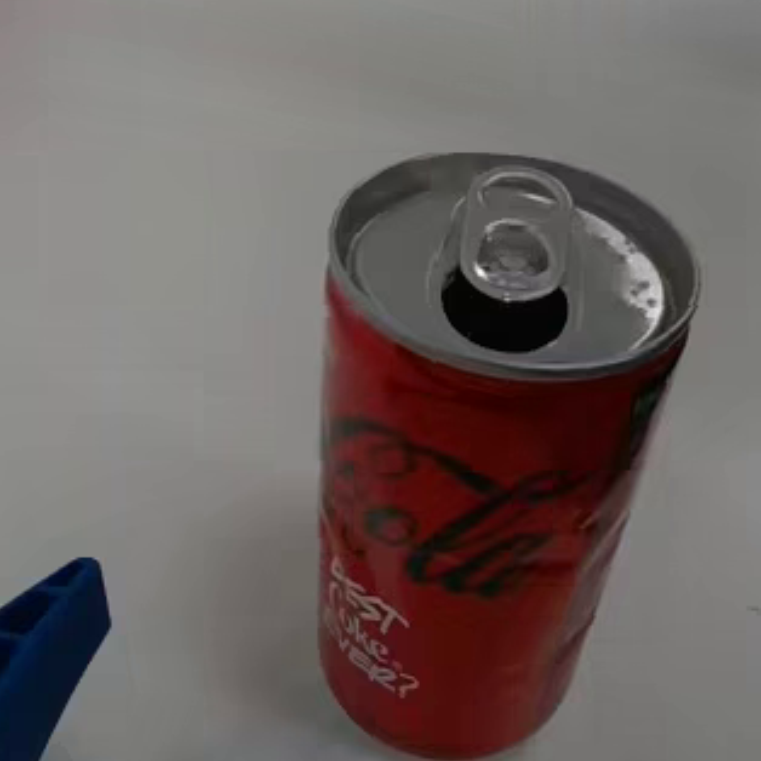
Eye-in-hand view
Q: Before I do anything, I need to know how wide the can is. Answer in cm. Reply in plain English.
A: I'd say 4.9 cm.
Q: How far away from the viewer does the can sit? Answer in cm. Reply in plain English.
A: It's roughly 12.5 cm from the lens.
